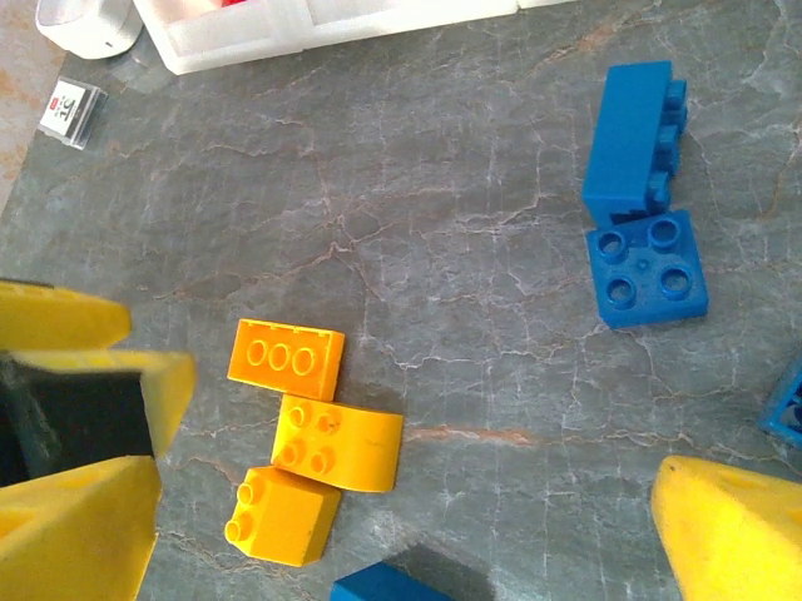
distance from fingertips to the blue lego at (633, 163) (millimeters): 121
lateral correction for the yellow lego at (293, 359): left
the yellow lego at (293, 359) along-axis offset from the gripper tips (millimeters): 127
